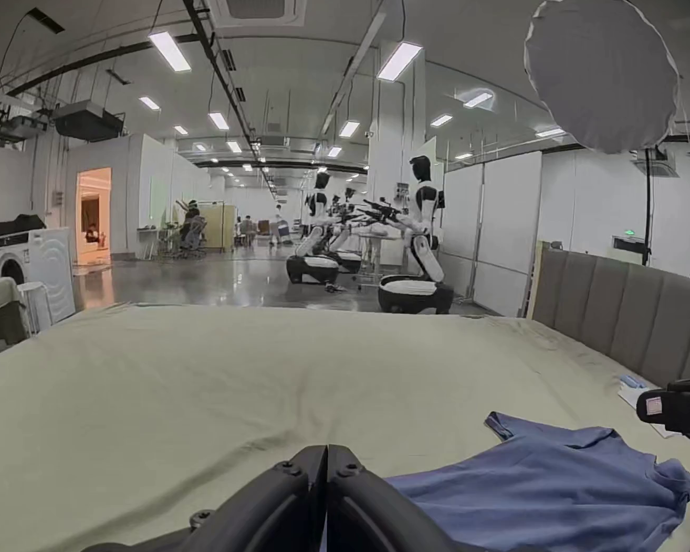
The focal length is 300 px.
**Depth reading at the spot at pixel [424, 298] (feet)? No need to be exact.**
9 ft

**How far does the spot at pixel [67, 300] lie from the point of view of this shot (feet)? No need to be exact.**
6 ft

**Where along the depth axis is the spot at pixel [523, 95], counting from the camera (feet)? No need to be exact.**
21 ft

**In terms of depth, which comes first from the camera: the spot at pixel [331, 211] or the spot at pixel [472, 342]?**
the spot at pixel [472, 342]

**From the camera's point of view, is the spot at pixel [482, 443] more than 0.6 ft away?**
yep

**Please determine how far apart the spot at pixel [67, 300] and the spot at pixel [523, 95] are. Answer in feet. No need to be exact.**
33 ft

